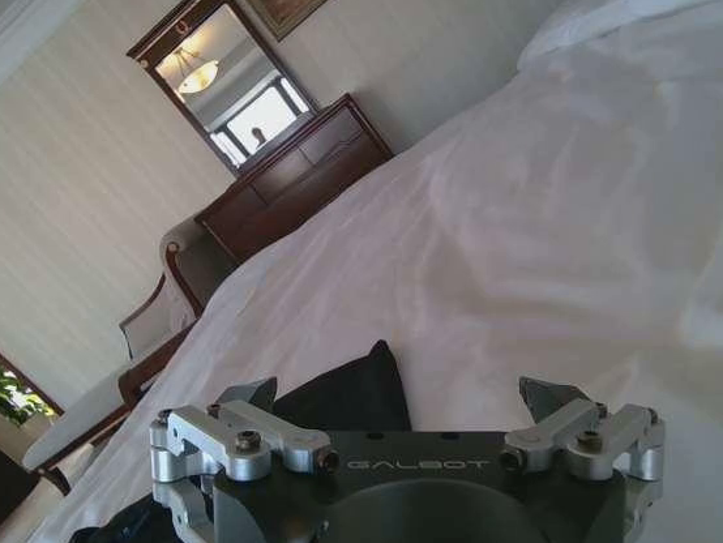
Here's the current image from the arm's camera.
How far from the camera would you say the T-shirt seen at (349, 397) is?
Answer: 39 cm
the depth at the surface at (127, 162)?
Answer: 341 cm
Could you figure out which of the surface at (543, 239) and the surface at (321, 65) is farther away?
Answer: the surface at (321, 65)
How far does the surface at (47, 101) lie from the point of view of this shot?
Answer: 330 cm
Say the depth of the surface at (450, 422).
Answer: 30 cm
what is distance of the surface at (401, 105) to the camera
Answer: 322 cm
